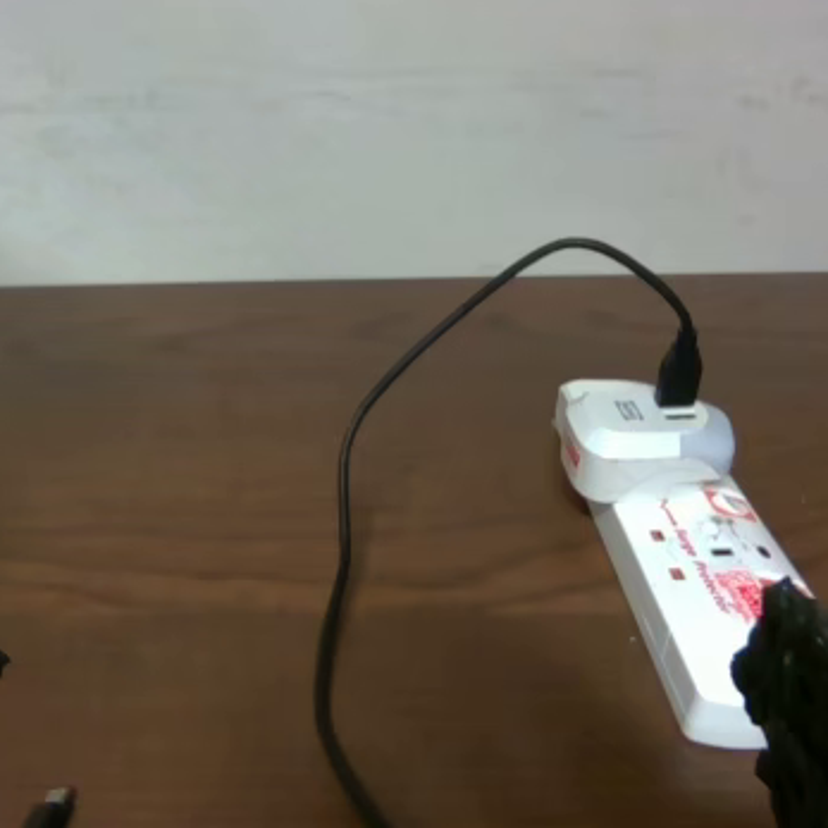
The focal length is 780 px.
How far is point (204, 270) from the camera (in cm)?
61.2
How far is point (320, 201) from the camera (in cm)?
58.0
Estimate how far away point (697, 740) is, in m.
0.26
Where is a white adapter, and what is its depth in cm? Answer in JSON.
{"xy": [697, 557], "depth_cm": 29.9}
